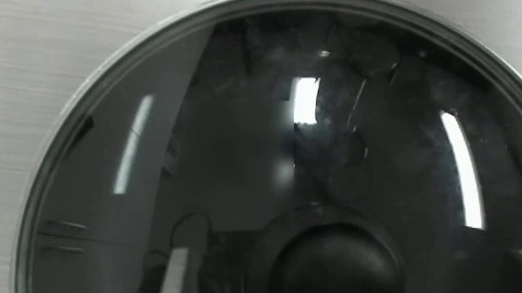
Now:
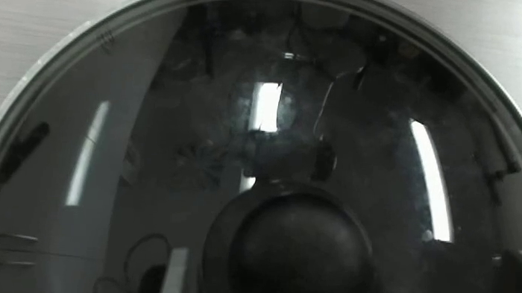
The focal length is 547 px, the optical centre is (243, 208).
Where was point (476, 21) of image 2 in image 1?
out of view
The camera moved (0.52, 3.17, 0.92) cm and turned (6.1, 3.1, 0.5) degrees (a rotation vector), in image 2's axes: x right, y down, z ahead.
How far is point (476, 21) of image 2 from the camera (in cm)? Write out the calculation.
Match in image 1: out of view, so can't triangulate
Estimated depth ≈ 36.2 cm
